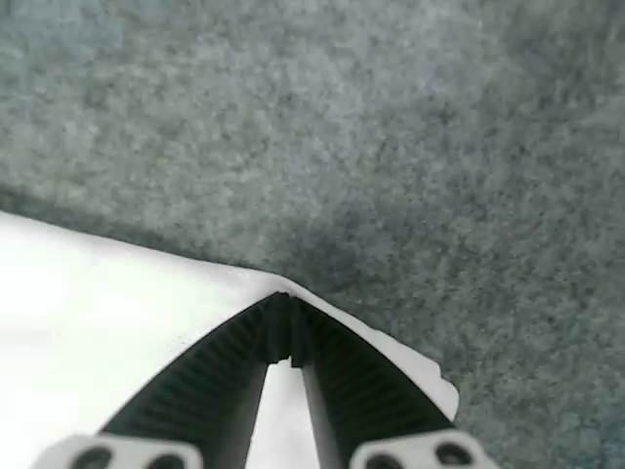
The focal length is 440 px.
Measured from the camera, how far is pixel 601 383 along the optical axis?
0.134 meters

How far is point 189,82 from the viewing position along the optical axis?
0.107 metres

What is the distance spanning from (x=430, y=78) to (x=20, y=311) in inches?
4.98

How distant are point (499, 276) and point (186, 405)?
0.087m

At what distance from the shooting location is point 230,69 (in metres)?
0.106

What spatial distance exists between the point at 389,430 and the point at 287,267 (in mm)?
51

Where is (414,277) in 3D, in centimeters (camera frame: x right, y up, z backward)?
(2.6, -1.2, -12.2)

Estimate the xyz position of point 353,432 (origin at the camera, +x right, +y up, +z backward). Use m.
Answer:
(0.006, -0.037, -0.083)

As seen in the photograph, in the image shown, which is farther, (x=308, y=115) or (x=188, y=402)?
(x=308, y=115)

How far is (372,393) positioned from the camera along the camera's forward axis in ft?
0.304

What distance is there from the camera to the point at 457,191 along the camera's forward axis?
0.117 meters

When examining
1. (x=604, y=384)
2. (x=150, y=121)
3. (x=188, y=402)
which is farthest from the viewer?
(x=604, y=384)

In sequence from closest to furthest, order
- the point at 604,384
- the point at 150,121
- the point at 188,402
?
1. the point at 188,402
2. the point at 150,121
3. the point at 604,384

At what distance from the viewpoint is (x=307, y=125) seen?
0.111 metres

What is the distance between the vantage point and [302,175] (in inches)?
4.48

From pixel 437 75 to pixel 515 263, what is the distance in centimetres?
5.5

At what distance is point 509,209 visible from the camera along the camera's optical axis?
11.9 centimetres

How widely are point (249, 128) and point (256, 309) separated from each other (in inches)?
1.88

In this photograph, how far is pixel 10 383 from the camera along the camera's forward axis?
0.423 ft

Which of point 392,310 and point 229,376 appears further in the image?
point 392,310

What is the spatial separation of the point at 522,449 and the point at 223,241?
112 mm

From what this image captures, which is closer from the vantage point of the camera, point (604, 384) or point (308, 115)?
point (308, 115)

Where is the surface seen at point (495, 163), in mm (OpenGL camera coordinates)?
(45, 19, -115)
